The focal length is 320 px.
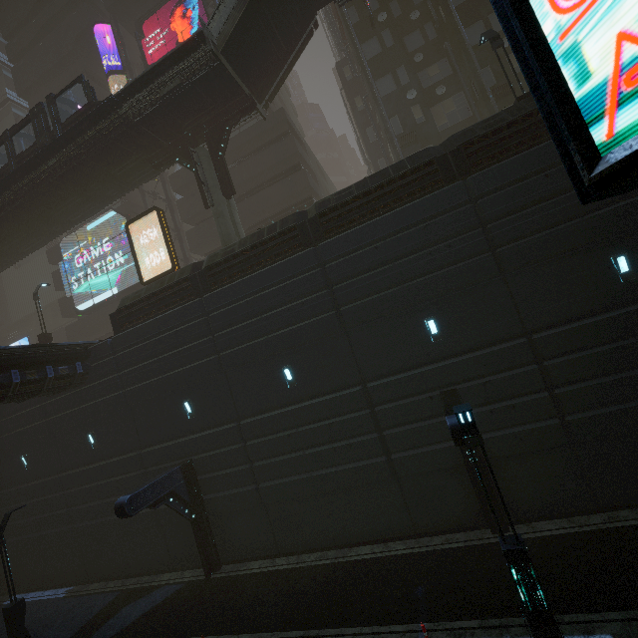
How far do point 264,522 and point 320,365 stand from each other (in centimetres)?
749

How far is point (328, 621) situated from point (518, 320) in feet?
37.1

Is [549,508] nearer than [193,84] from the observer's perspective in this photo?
Yes

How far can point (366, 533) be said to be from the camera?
498 inches

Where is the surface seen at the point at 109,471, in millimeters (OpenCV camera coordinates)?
(-10885, 7886, 16547)

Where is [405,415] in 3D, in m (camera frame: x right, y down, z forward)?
(3.24, 3.62, 12.00)

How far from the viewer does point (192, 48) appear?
52.0 ft

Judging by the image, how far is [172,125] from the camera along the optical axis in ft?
61.9

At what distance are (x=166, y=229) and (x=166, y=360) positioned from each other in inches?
292

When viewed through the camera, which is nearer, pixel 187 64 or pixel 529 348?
pixel 529 348

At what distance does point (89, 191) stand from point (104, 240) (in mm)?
10267

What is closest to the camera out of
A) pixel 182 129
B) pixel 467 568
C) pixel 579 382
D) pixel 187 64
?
pixel 467 568

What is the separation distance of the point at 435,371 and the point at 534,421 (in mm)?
3520

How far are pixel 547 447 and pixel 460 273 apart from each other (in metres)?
6.48

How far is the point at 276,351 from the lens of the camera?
13664 millimetres

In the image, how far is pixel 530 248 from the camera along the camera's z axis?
10766 millimetres

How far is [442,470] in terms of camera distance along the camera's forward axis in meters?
11.8

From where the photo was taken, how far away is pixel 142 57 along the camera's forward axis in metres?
27.8

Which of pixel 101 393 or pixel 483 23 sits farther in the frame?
pixel 483 23

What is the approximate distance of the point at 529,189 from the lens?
10.8 m

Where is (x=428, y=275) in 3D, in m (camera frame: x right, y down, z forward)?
(4.05, -1.61, 11.84)

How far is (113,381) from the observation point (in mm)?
16500

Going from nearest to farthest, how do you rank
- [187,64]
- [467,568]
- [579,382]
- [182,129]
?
1. [467,568]
2. [579,382]
3. [187,64]
4. [182,129]
